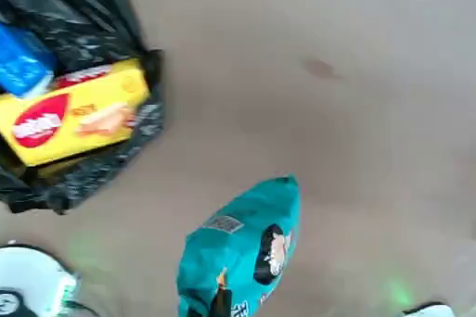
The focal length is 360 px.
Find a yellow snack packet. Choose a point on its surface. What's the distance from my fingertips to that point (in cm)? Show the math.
Where the fingertips would meet: at (213, 308), depth: about 15.6 cm
Yellow snack packet: at (87, 114), depth: about 47.2 cm
Ahead = object depth - fingertip depth = 47.2 - 15.6 = 31.6 cm
Right of the fingertips: about -18.3 cm
Down from the fingertips: about -15.2 cm
Distance = sqrt(ahead^2 + right^2 + down^2) = sqrt(31.6^2 + (-18.3)^2 + (-15.2)^2) = 39.6 cm
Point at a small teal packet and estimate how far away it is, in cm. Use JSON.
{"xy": [248, 239], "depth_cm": 16.6}
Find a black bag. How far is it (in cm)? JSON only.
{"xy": [73, 5], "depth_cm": 38.6}
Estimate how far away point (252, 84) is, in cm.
52.3
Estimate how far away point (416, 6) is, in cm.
49.3
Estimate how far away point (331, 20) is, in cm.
48.5
